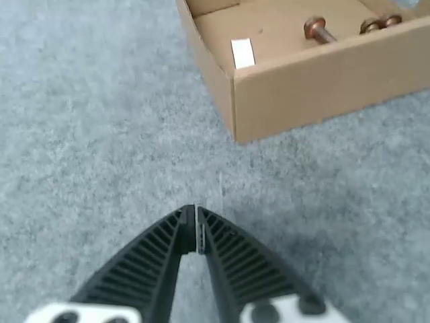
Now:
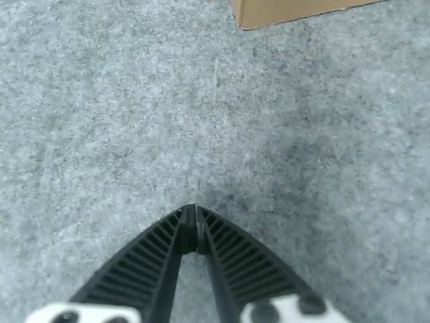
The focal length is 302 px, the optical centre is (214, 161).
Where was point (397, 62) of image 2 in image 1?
[375, 160]
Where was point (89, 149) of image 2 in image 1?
hidden
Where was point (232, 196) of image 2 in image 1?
hidden
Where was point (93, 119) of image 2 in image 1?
[120, 232]
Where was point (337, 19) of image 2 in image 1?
[318, 131]
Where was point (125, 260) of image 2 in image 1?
on the gripper
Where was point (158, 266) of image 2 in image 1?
on the gripper
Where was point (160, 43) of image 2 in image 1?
[174, 163]
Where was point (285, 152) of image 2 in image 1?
[289, 248]
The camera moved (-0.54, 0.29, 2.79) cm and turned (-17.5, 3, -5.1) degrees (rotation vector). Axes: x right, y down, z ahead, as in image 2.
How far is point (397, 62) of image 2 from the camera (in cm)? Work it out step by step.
Match in image 1: (375, 160)
Lens distortion: small
Corrected for the turn = (375, 160) rotated by (17.5, -3, 5.1) degrees = (365, 80)
Disparity in x = 365 - 397 = -32 px
Pixels from centre = 365 - 214 = 151 px
Depth = (focal length * move right - pixels from centre * move ahead) / disparity = (302 * (-0.54) - 151 * 2.79) / (-32) = (-163.08 - 421.29) / (-32) = -584.37 / (-32) = 18.3 cm
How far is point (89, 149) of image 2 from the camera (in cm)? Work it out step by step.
Match in image 1: hidden, so can't triangulate
Estimated depth: about 16.4 cm
